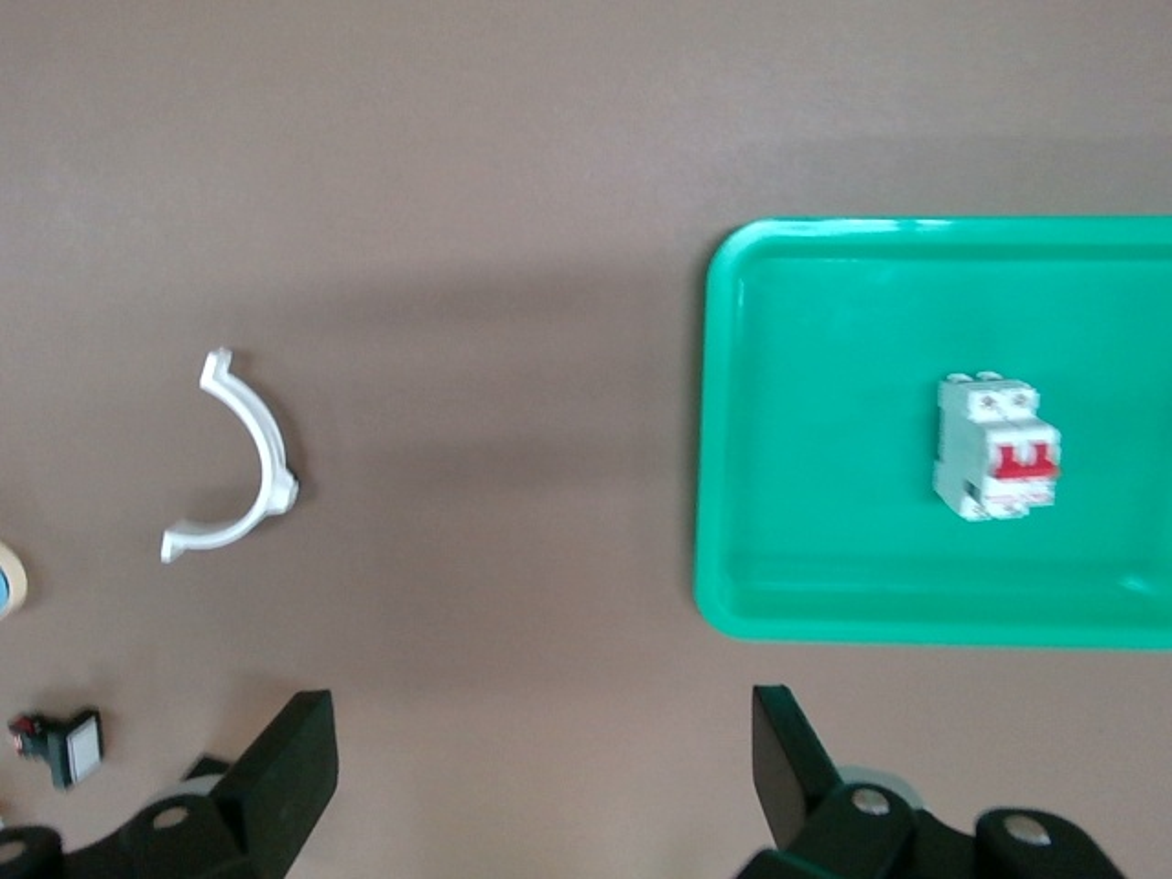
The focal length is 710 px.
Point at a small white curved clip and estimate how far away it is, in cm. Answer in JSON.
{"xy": [185, 535], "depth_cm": 48.0}
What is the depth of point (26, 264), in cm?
44.4
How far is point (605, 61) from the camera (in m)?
0.390
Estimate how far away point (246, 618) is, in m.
0.512
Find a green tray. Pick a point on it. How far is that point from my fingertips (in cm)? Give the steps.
Where the fingertips would meet: pixel (543, 700), depth ≈ 16.4 cm
Green tray: pixel (839, 319), depth ≈ 42.4 cm
Ahead = object depth - fingertip depth = 42.4 - 16.4 = 26.0 cm
Right of the fingertips ≈ 16.0 cm
Down from the fingertips ≈ -13.4 cm
Total distance = √(ahead² + right² + down²) = √(26.0² + 16.0² + (-13.4)²) = 33.3 cm
